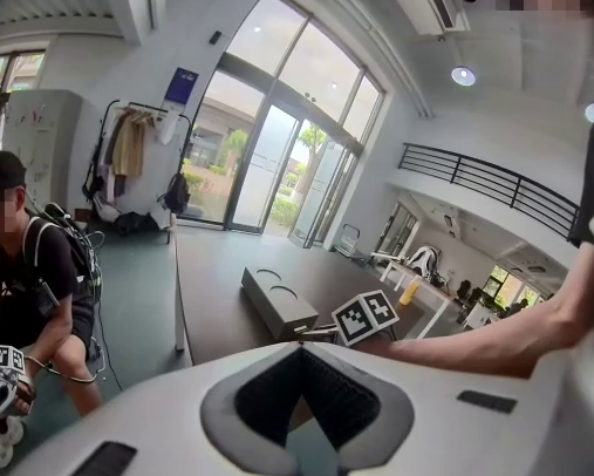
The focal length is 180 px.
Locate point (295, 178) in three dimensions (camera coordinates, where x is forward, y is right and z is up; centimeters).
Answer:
(347.0, -2.3, 118.3)

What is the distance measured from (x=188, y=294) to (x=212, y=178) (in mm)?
2680

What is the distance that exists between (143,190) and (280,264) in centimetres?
225.1

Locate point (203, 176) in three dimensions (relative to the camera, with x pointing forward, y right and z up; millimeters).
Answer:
(2509, -1438, 971)

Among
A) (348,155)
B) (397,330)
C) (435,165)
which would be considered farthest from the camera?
(435,165)

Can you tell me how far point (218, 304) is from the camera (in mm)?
416

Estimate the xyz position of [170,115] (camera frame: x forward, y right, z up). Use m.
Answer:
(1.577, -1.428, 1.433)

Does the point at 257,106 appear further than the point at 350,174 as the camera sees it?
No

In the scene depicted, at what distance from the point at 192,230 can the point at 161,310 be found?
170.6 centimetres

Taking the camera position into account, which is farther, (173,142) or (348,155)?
(348,155)

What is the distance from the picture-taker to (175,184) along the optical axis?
189.0cm

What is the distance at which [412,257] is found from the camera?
2217 millimetres

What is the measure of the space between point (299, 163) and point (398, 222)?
4951mm

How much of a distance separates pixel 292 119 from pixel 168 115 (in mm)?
2057

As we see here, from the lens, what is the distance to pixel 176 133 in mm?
1804

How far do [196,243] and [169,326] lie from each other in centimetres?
79.1

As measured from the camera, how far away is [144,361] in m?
0.669

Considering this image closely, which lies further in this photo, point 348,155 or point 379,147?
point 379,147

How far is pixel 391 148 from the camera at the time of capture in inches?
158.35

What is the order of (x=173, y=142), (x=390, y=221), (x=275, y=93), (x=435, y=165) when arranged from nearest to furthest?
(x=173, y=142)
(x=275, y=93)
(x=435, y=165)
(x=390, y=221)

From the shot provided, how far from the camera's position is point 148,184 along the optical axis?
1.835m

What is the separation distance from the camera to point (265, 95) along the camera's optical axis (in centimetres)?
247.0

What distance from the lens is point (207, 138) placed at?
2322mm
